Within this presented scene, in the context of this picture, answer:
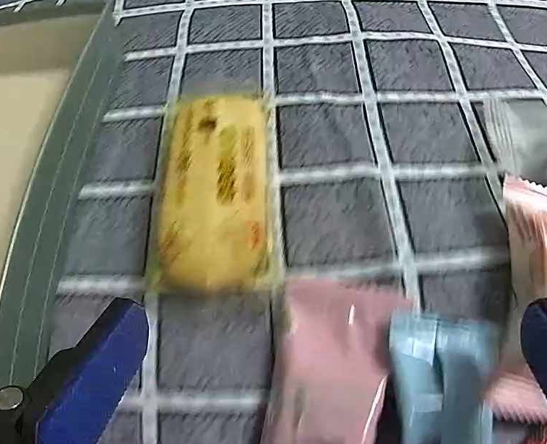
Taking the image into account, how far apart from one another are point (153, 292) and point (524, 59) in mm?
277

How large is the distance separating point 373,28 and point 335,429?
247 millimetres

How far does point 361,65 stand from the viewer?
255mm

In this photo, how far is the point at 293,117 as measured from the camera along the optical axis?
0.237m

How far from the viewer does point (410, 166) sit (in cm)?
21.7

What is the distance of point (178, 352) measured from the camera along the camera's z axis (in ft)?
0.603

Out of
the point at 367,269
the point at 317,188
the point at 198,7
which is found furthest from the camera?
the point at 198,7

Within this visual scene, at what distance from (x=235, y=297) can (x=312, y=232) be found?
46mm

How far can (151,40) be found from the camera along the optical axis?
28.6 cm

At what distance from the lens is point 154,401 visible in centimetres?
17.3

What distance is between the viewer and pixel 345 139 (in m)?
0.227

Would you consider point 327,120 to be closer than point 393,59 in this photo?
Yes

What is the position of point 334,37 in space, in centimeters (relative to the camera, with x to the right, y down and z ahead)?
(3.8, -12.1, 27.2)

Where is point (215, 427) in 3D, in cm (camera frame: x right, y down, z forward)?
(-2.5, 8.4, 16.7)

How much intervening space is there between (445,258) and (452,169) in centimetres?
5.2

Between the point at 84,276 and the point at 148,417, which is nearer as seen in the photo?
the point at 148,417

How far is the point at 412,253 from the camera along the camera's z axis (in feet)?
0.634

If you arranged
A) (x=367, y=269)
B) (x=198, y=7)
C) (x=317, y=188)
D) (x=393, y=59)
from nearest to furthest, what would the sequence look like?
(x=367, y=269)
(x=317, y=188)
(x=393, y=59)
(x=198, y=7)

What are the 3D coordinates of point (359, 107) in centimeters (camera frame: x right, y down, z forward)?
(4.7, -6.3, 23.8)

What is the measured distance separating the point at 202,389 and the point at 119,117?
16.8cm

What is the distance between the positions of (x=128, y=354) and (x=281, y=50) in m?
0.221

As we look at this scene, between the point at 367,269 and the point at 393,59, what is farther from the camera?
the point at 393,59

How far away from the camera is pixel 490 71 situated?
25.2 cm
